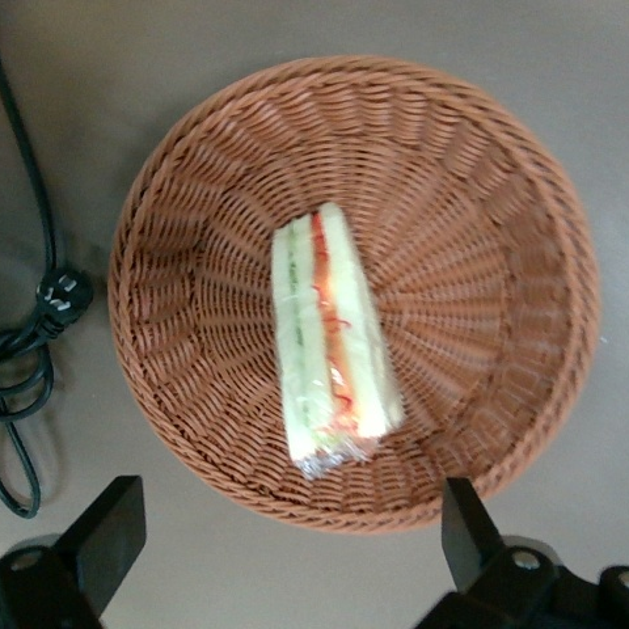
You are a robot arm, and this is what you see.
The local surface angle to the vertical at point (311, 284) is 43 degrees.
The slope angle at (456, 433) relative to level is 59 degrees.
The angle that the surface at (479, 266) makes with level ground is 7 degrees.
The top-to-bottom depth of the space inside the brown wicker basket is 41 mm.
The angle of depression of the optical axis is 73 degrees.
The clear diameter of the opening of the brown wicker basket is 272 mm.
